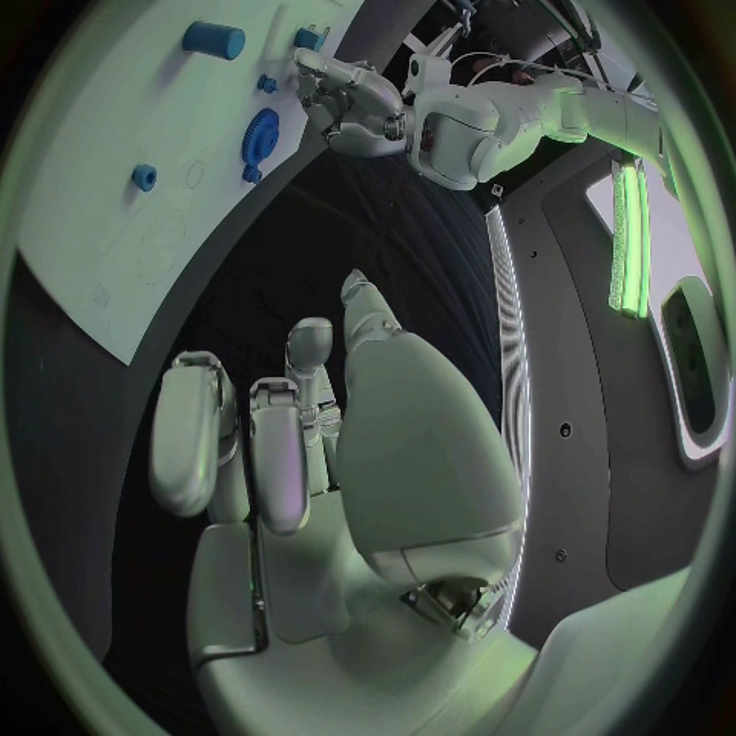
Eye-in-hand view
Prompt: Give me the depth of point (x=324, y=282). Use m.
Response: Somewhere near 0.600 m.

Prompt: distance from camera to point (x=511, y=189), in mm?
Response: I'd estimate 1992 mm.

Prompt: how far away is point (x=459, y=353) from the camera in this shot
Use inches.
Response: 41.0 in, roughly.

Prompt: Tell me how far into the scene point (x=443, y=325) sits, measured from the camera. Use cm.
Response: Depth: 99.4 cm.

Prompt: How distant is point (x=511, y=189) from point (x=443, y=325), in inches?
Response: I get 103.1 in.

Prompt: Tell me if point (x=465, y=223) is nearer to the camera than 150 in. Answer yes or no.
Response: Yes.

